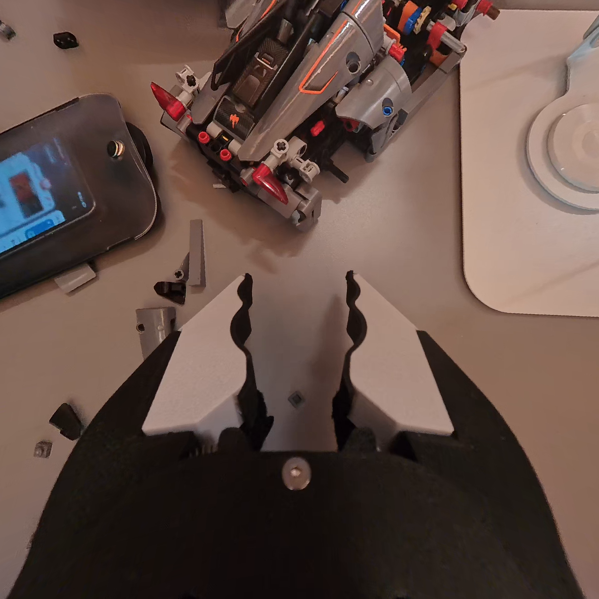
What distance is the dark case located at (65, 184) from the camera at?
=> 0.165 m
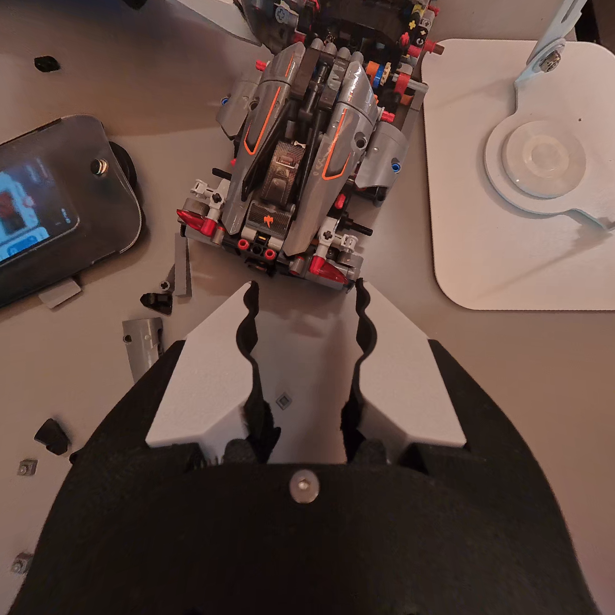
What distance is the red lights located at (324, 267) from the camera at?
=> 0.139 m
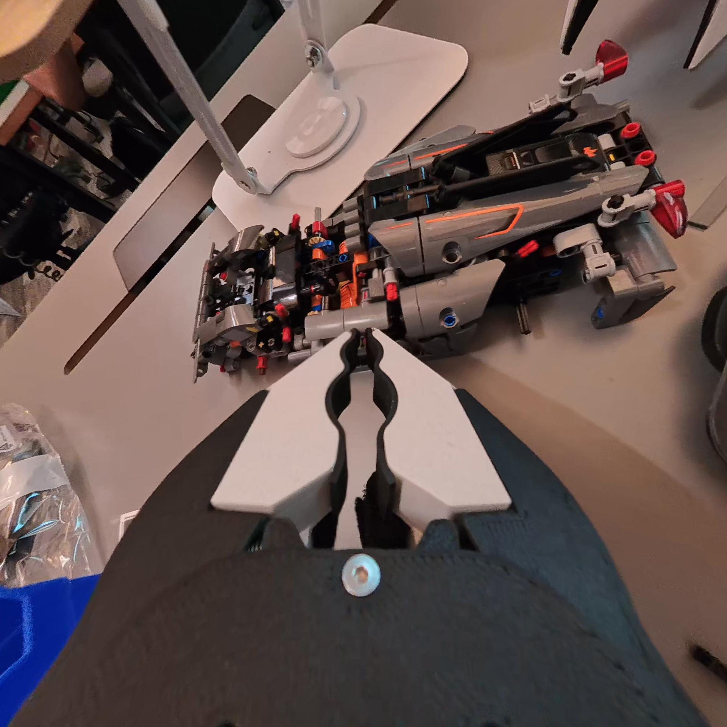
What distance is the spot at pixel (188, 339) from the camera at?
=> 0.273 m
